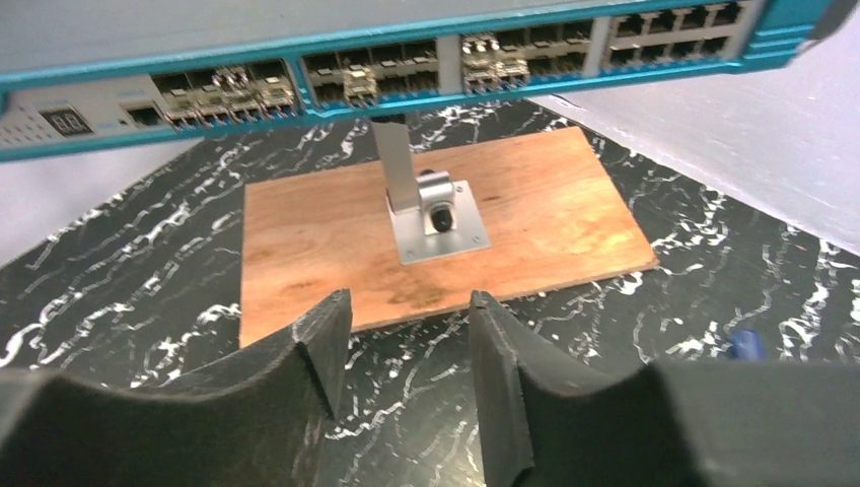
Prompt: Sweeping your eyes across this photo in one direction, from which side, left or right, should you start so that the silver metal bracket at [437, 223] is seen before the blue handle at [747, 347]?
Response: left

Prompt: If I put my fingers on the right side of the blue handle at [747, 347], from the camera's view, are they between the blue handle at [747, 347] and the silver metal bracket at [437, 223]?
Response: no

Prompt: If this image were a map with north pointing down, which of the blue handle at [747, 347] or the silver metal bracket at [437, 223] would lie further north?
Response: the blue handle

